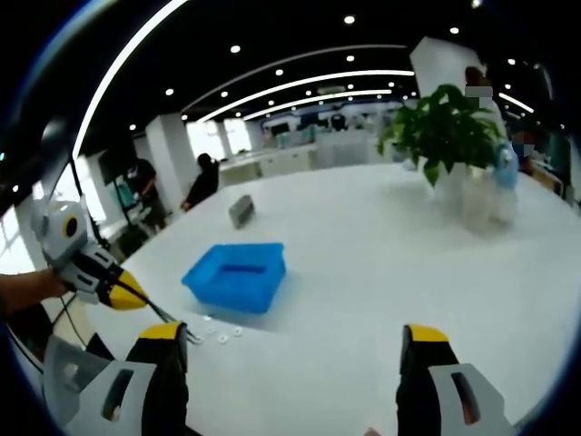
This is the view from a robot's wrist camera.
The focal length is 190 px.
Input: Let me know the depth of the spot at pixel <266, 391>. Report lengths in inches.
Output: 6
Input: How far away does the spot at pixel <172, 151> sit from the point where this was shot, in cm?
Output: 305
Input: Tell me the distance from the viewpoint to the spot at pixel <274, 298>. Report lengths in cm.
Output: 30
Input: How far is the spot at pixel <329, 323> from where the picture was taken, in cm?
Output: 23
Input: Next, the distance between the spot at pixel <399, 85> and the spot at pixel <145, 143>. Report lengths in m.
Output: 6.44
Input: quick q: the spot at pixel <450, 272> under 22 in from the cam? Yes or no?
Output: yes
